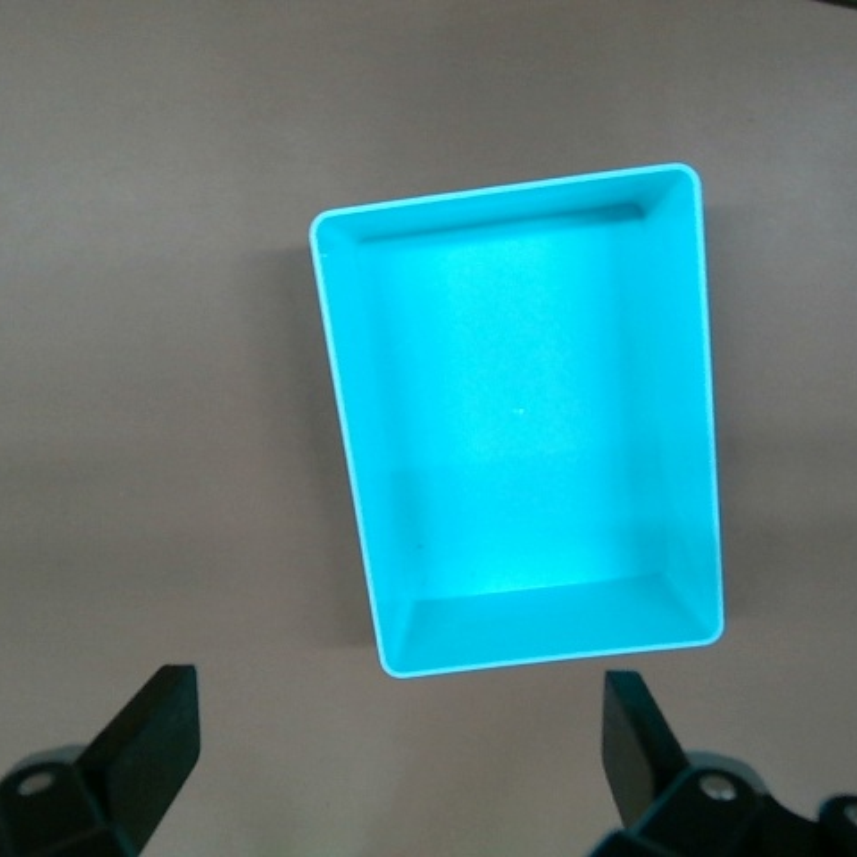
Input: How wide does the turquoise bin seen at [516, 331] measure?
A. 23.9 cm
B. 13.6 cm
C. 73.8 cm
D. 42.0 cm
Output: A
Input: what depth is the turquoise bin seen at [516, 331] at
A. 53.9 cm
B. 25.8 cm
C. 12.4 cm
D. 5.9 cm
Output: A
